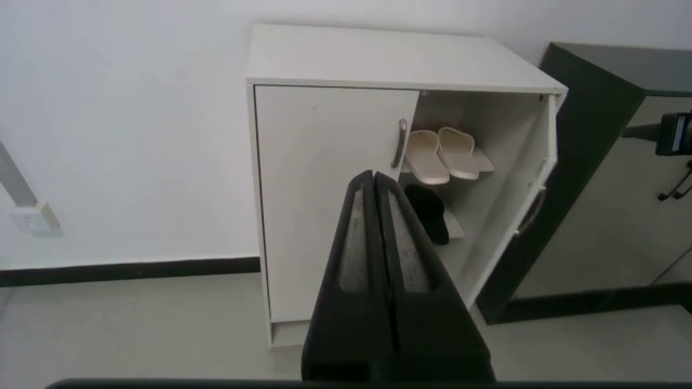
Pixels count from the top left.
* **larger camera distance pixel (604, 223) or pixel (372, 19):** pixel (604, 223)
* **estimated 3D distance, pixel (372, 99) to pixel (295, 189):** 119 mm
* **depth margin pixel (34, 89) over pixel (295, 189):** 64 mm
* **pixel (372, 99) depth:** 317 mm
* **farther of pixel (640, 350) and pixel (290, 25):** pixel (640, 350)
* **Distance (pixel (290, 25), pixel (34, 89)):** 323 mm
